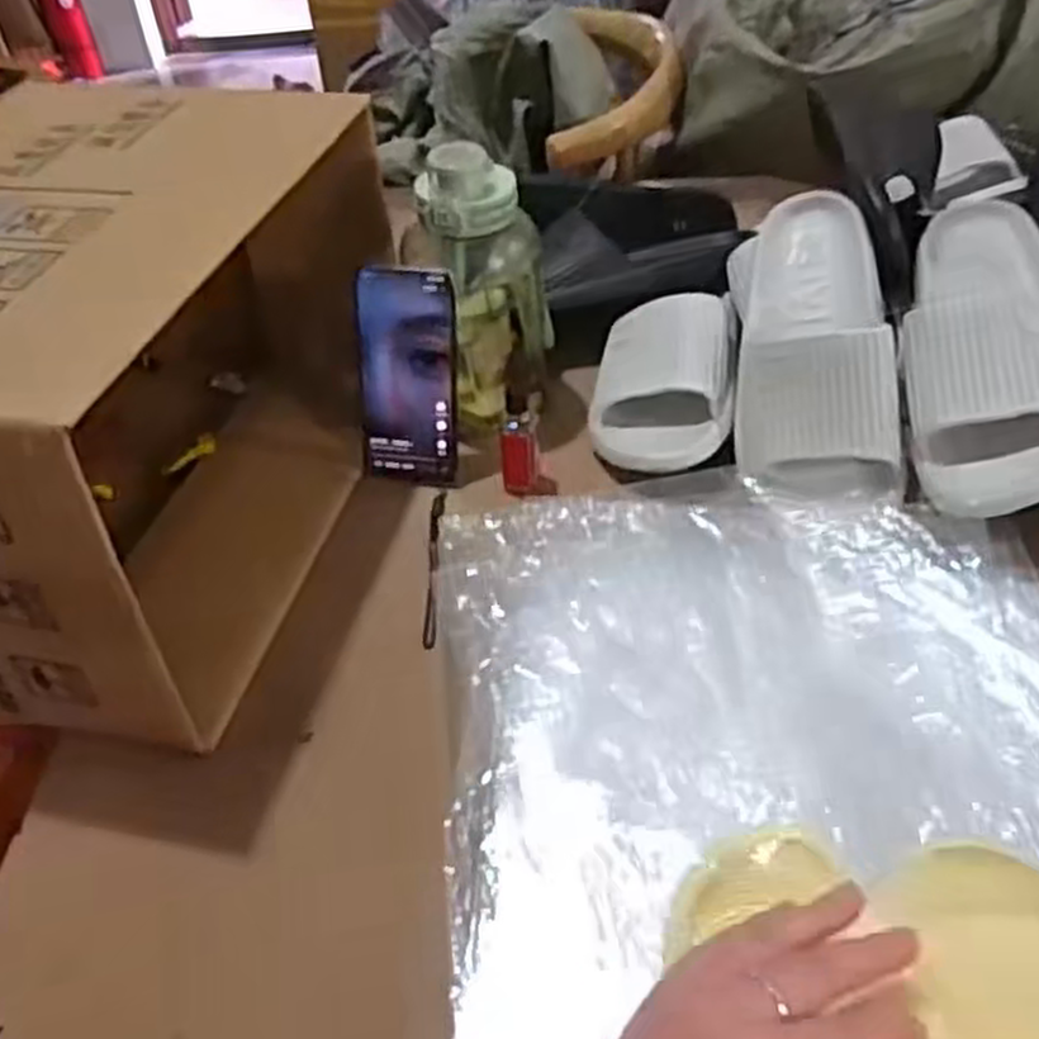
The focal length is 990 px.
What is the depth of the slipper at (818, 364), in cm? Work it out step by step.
Opposite edges: (818, 190), (818, 497)
True size across the view ≈ 23.1 cm
Size in pixels = 497 - 190 = 307 px
Distance = focal length × true size / size in pixels = 990 × 23.1 / 307 = 74.5 cm
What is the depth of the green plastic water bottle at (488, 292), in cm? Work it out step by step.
Opposite edges: (432, 149), (536, 414)
True size across the view ≈ 22.3 cm
Size in pixels = √((536 - 432)² + (414 - 149)²) = 285 px
Distance = focal length × true size / size in pixels = 990 × 22.3 / 285 = 77.5 cm
